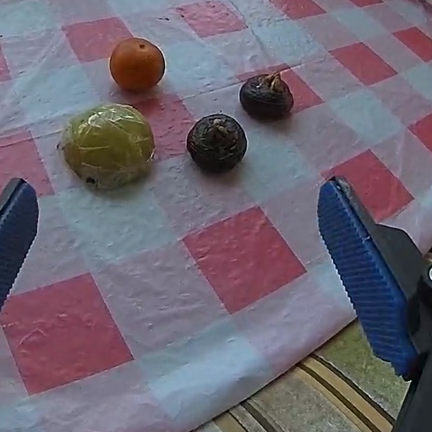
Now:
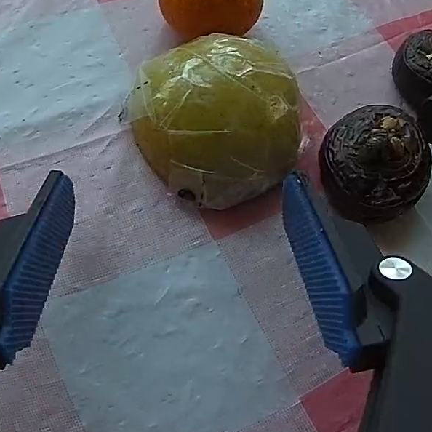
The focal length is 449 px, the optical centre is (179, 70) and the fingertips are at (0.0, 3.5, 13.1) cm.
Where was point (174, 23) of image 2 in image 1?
[115, 79]
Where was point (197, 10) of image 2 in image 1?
[124, 75]
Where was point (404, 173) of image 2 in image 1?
[230, 142]
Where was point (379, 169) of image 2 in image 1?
[217, 143]
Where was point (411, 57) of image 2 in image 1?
[247, 87]
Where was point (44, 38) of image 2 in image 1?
[52, 80]
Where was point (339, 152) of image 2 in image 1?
[196, 138]
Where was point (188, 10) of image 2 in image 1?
[120, 75]
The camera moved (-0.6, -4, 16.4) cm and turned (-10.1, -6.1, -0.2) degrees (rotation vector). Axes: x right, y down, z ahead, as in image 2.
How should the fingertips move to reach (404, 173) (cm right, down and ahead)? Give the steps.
Same point in image 1: (230, 142)
Lens distortion: too large to triangulate
Depth ≈ 12.6 cm
Right of the camera ≈ 7.1 cm
Down from the camera ≈ 3.2 cm
Offset = (right, down, depth) - fingertips = (7.1, 3.2, 12.6) - (0.0, 3.5, 13.1) = (7.1, -0.3, -0.5) cm
If I closed now, would that point be between the fingertips? no
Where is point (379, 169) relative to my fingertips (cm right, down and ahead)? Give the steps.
Same point in image 1: (217, 143)
Lens distortion: too large to triangulate
Depth ≈ 12.7 cm
Right of the camera ≈ 6.2 cm
Down from the camera ≈ 3.1 cm
Offset = (right, down, depth) - fingertips = (6.2, 3.1, 12.7) - (0.0, 3.5, 13.1) = (6.2, -0.4, -0.4) cm
If I closed now, would that point be between the fingertips? no
